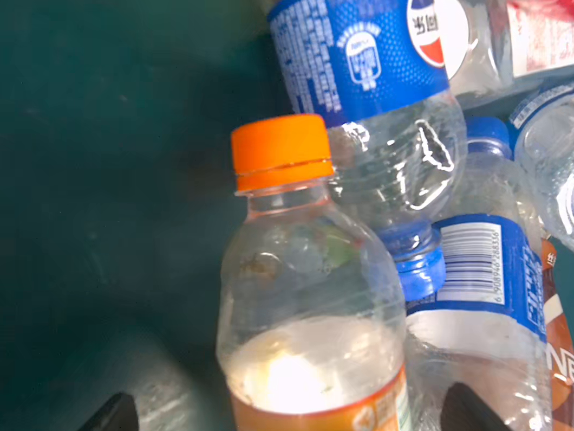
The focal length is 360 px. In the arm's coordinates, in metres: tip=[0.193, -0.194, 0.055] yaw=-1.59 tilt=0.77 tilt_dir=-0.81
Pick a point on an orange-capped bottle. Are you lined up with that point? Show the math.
Orange-capped bottle: at (315, 420)
Where the gripper would land if lowered straight down: (280, 404)
Offset right in the picture ≈ 0.002 m
Offset up in the picture ≈ 0.001 m
Picture right, in the arm's axes = (cos(yaw), sin(yaw)) = (cos(-1.59), sin(-1.59)) = (-0.019, -1.000)
Picture up, in the arm's axes = (-sin(yaw), cos(yaw)) = (1.000, -0.019)
Move = offset right × picture right + offset up × picture up = 0.002 × (-0.019, -1.000) + 0.001 × (1.000, -0.019) = (0.001, -0.002) m
Target = tip + move = (0.193, -0.194) + (0.001, -0.002) = (0.194, -0.196) m
Distance to move = √(0.001² + (-0.002)²) = 0.002 m
Lined up (within 0.02 m)? 0.002 < 0.02, so yes
